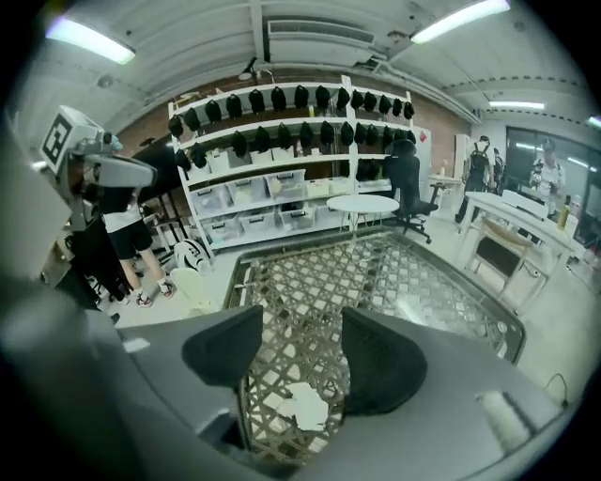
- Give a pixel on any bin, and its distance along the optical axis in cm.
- (191, 283), 52.6 cm
